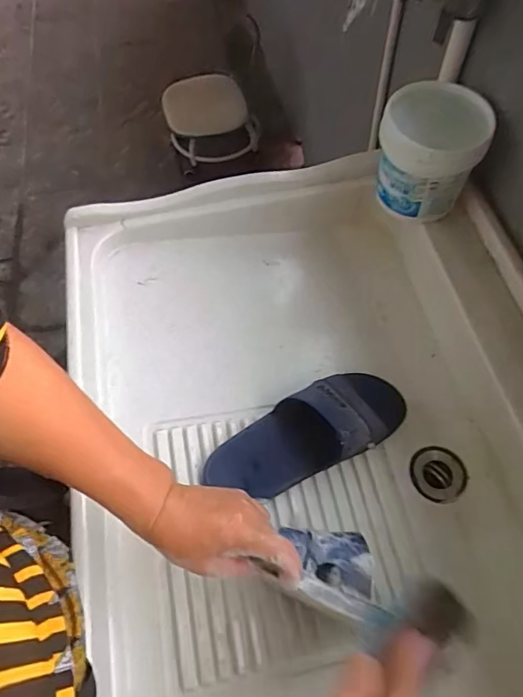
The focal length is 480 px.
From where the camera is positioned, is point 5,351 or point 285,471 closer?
point 5,351

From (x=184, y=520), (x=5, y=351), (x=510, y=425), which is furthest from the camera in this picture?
(x=510, y=425)

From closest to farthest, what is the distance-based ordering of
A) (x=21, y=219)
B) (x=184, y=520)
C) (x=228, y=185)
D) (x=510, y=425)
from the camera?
1. (x=184, y=520)
2. (x=510, y=425)
3. (x=228, y=185)
4. (x=21, y=219)

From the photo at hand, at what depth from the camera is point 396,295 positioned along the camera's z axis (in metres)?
0.675

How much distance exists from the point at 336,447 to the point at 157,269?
0.357 meters

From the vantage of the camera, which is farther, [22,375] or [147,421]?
[147,421]

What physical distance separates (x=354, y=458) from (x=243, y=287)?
0.924 ft

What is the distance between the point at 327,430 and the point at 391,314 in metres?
0.237

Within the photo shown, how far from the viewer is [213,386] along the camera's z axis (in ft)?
1.997

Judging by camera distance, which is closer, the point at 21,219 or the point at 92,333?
the point at 92,333

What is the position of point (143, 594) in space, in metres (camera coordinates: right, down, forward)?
(-0.115, 0.240, 0.470)

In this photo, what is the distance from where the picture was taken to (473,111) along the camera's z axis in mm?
537

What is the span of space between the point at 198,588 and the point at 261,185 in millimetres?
508

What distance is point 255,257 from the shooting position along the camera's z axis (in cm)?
71.6

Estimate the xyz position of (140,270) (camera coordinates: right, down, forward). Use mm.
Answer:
(-170, -110, 677)

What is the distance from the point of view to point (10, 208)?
5.708 ft

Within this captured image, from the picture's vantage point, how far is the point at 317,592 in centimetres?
40.8

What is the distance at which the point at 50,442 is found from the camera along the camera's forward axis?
1.116ft

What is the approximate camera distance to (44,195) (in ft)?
5.968

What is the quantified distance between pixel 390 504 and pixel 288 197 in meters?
0.430

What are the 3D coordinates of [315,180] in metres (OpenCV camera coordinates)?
(0.076, -0.238, 0.684)

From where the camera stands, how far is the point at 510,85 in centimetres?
53.6

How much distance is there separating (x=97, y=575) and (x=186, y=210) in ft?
1.541
